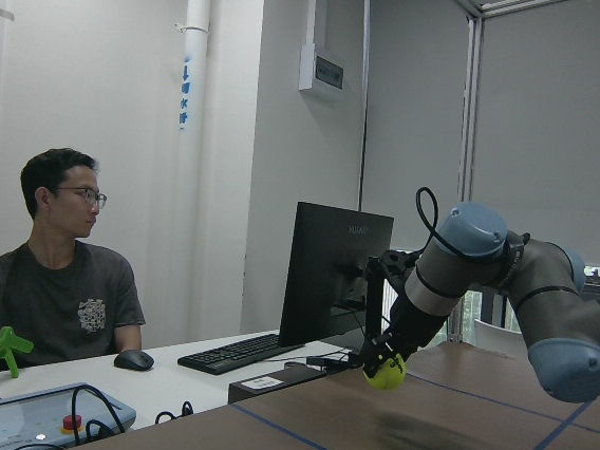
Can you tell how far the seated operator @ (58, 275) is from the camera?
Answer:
about 138 centimeters
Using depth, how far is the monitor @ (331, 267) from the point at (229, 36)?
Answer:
about 180 centimeters
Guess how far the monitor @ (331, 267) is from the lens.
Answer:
about 117 centimeters
